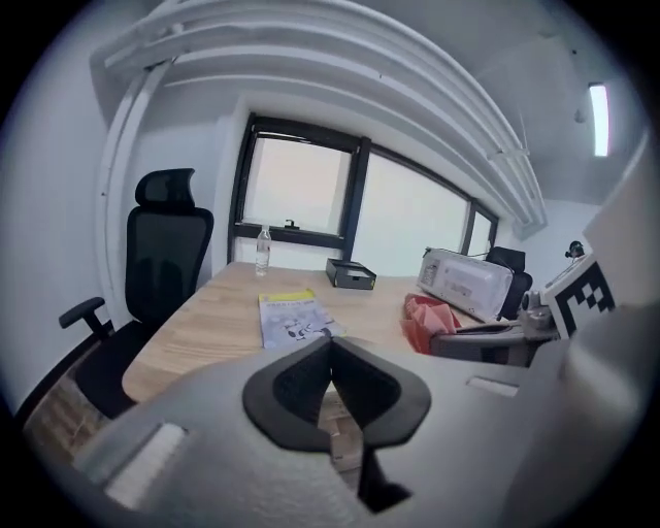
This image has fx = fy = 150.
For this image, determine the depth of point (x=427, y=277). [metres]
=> 0.793 metres.
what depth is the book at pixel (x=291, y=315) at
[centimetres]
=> 41.0 centimetres.
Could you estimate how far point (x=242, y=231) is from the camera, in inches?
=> 41.7 inches.
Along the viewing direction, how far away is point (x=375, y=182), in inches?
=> 49.9 inches.
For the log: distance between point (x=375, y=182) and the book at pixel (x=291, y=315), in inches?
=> 52.0 inches.
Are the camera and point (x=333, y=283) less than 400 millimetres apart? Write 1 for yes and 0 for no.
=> 0
